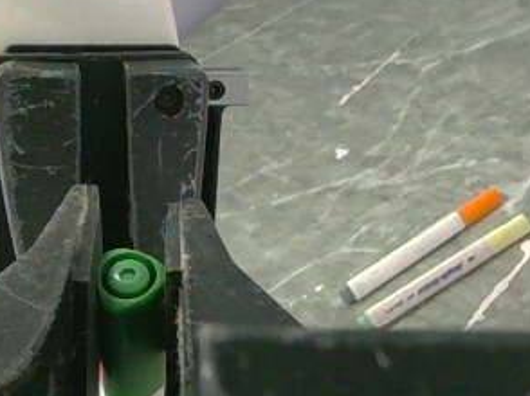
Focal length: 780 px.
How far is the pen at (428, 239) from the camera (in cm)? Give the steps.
Actual size ≈ 12.4 cm
Edges: (342, 298), (499, 193)
Size in pixels = sqrt((499 - 342)^2 + (298 - 193)^2) = 189 px
Depth = focal length * actual size / size in pixels = 780 * 12.4 / 189 = 51.2 cm
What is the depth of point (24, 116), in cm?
19.3
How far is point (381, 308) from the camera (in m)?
0.47
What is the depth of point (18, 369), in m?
0.07
